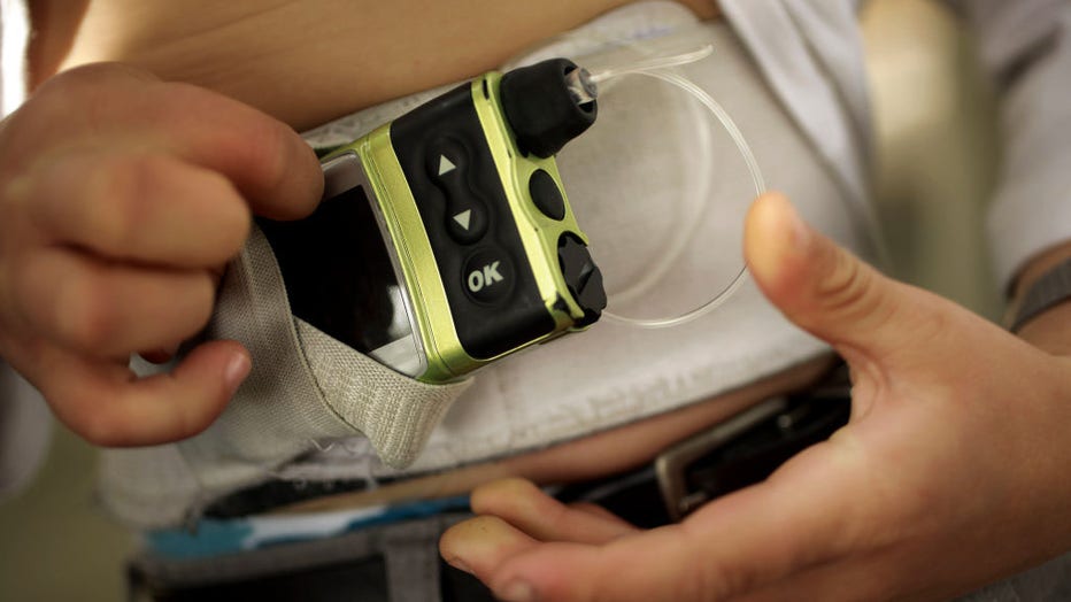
Operator: Is the black leather belt at (x=722, y=455) nearer to the camera than the black connector cap at (x=547, y=106), or the other way round?
Robot: the black connector cap
Operator: Estimate, in the real 3D scene, the distance from the black leather belt at (x=722, y=455) to the point at (x=382, y=293).
Robot: roughly 99 mm
Operator: Tell me the distance from the viewpoint to the metal belt buckle at (x=701, y=448).
Robot: roughly 232 mm
Operator: What depth does the camera see the gray pouch at (x=303, y=385) at?
Robot: roughly 191 mm
Operator: If you measured straight from the metal belt buckle at (x=701, y=448) to the black connector cap at (x=547, y=106) with a ruler, what would you get?
Robot: roughly 100 mm
